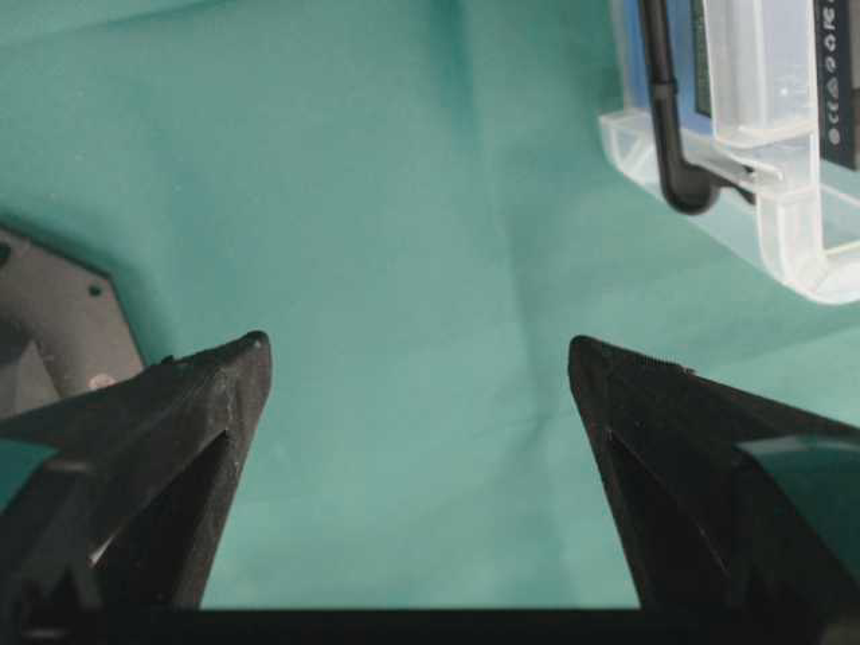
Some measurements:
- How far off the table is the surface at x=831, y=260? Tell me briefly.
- Measured up from the table, the surface at x=831, y=260 is at 162 mm.
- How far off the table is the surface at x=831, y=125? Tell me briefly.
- Measured up from the table, the surface at x=831, y=125 is at 104 mm.
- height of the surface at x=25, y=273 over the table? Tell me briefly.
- The surface at x=25, y=273 is 16 mm above the table.
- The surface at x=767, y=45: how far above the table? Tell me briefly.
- Measured up from the table, the surface at x=767, y=45 is at 162 mm.
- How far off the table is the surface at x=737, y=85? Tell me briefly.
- Relative to the table, the height of the surface at x=737, y=85 is 157 mm.
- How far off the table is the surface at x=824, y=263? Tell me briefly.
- The surface at x=824, y=263 is 165 mm above the table.
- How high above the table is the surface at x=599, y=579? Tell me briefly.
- Relative to the table, the height of the surface at x=599, y=579 is 0 mm.
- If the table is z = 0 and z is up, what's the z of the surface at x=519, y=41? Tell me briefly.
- Relative to the table, the height of the surface at x=519, y=41 is 0 mm.
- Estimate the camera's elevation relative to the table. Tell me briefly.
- The lens's height over the table is 387 mm.
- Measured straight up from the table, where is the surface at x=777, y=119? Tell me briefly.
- The surface at x=777, y=119 is 163 mm above the table.
